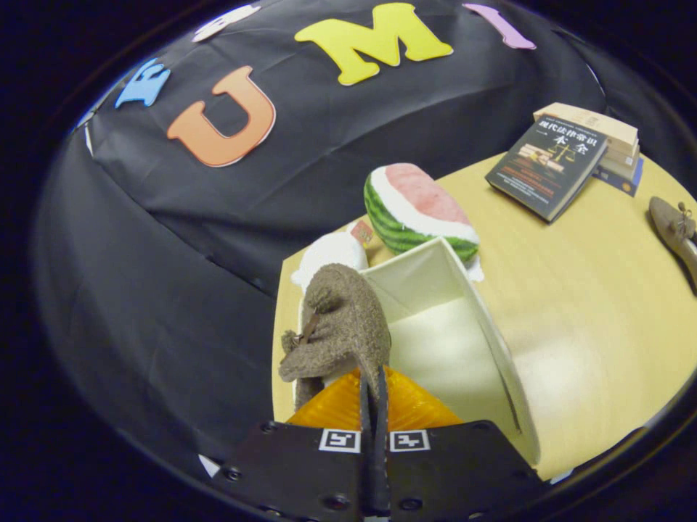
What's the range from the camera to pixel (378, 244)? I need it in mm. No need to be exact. 541
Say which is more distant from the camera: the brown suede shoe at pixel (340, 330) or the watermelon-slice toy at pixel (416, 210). watermelon-slice toy
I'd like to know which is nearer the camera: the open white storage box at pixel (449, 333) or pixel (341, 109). open white storage box at pixel (449, 333)
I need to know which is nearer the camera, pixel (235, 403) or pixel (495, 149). pixel (495, 149)
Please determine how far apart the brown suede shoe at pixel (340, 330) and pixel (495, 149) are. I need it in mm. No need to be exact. 759
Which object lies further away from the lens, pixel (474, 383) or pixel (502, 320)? pixel (502, 320)
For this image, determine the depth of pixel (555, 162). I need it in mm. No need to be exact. 271
